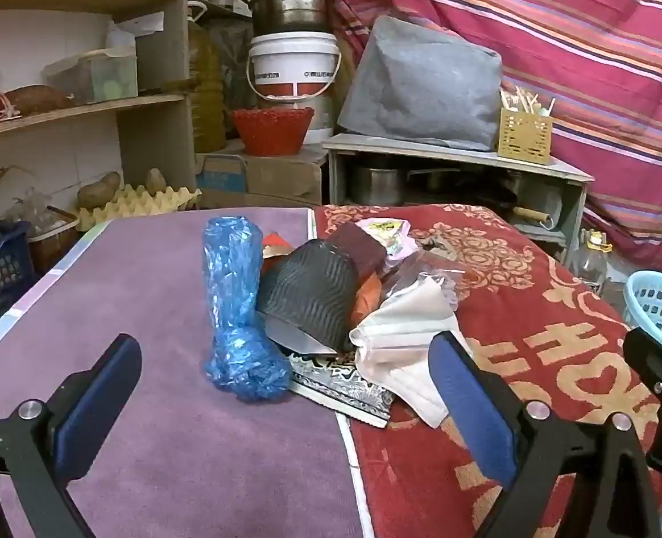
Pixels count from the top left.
relative depth the white face mask at (402, 338) wrt the surface at (245, 467):
1.6 inches
viewer distance to the crushed black ribbed cup at (311, 292):
9.8 inches
the patterned wrapper at (340, 386) z distance from camera:
9.4 inches
d(the knotted blue plastic bag at (235, 315), the white face mask at (402, 338)):
4.4 inches
extra depth of the surface at (274, 75) over the purple cloth at (169, 446):
30.7 inches
deeper of the surface at (338, 506) and the knotted blue plastic bag at (235, 315):
the knotted blue plastic bag at (235, 315)
viewer distance to the surface at (59, 288):
13.3 inches
depth of the surface at (411, 398):
8.9 inches
